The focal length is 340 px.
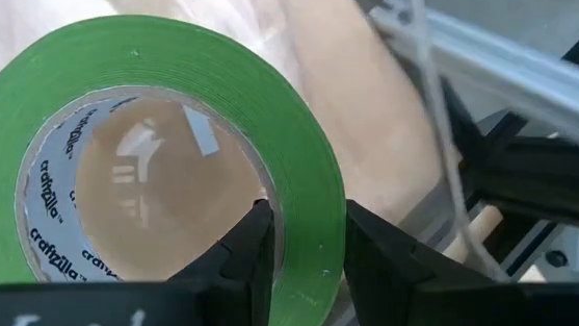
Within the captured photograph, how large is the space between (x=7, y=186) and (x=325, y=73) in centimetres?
14.8

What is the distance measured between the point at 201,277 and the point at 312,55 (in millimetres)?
149

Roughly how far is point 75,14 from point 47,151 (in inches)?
3.37

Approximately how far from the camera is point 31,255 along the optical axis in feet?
0.320

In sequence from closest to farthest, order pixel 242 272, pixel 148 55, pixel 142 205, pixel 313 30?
1. pixel 242 272
2. pixel 148 55
3. pixel 142 205
4. pixel 313 30

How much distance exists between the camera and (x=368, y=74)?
0.194 metres

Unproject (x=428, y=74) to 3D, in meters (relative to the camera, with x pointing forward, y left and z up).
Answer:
(0.196, -0.080, 0.051)

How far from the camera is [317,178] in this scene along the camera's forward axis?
0.301 ft

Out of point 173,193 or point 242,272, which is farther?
point 173,193

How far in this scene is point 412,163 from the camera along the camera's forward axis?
208 mm

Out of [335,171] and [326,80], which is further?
[326,80]

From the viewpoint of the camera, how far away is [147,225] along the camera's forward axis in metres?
0.162

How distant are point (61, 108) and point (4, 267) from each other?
0.171ft

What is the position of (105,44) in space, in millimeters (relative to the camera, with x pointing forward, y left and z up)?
(85, 48, 31)

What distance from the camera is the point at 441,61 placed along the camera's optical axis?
0.575ft

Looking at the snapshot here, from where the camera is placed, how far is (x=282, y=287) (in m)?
0.096

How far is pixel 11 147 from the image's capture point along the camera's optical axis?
9.0 cm

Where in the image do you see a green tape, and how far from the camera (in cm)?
(152, 167), 16.2 cm
